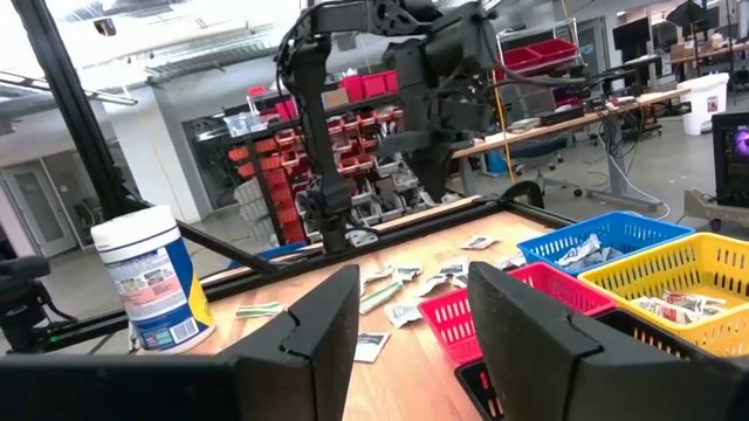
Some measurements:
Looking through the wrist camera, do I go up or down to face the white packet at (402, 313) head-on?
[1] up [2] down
[2] down
